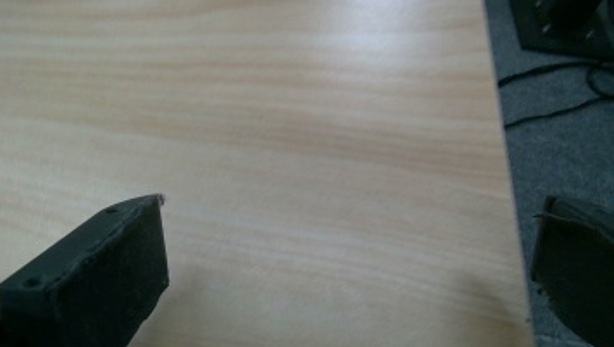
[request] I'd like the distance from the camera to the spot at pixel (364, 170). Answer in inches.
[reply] 4.9 inches
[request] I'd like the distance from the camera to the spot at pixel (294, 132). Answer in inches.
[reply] 5.2 inches
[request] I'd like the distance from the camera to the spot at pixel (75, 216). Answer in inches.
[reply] 4.4 inches
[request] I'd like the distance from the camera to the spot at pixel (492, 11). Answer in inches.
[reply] 52.4 inches
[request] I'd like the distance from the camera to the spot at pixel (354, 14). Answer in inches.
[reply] 6.6 inches
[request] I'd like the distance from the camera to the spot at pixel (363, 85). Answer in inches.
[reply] 5.7 inches
